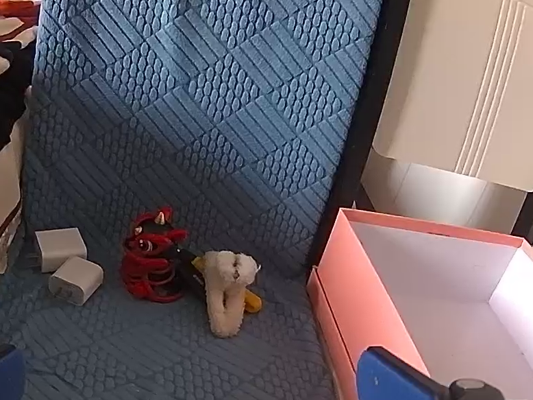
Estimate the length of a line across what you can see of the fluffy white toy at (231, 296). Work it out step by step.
Physical size ≈ 8.8 cm
Edge pixels: (231, 252), (231, 336)
Size in the image = 336 - 252 = 84 px
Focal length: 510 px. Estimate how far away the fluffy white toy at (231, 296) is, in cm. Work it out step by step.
Depth = focal length * physical size / size in the image = 510 * 8.8 / 84 = 53.4 cm
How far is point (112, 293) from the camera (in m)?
0.55
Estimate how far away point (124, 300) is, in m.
0.54
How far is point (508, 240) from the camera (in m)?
0.61
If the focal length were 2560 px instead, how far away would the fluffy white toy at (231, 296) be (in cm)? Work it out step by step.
Depth = focal length * physical size / size in the image = 2560 * 8.8 / 84 = 268.2 cm
